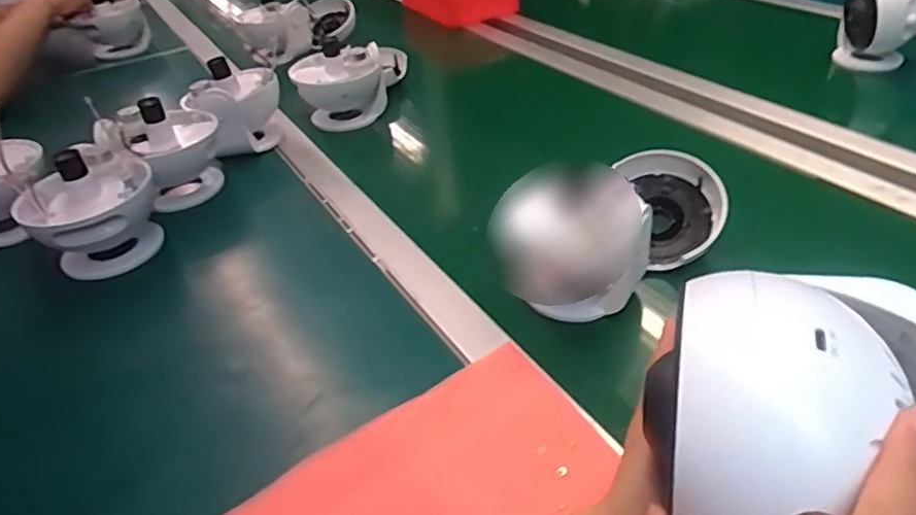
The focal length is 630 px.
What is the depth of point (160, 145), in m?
0.672
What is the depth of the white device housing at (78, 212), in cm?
62.7
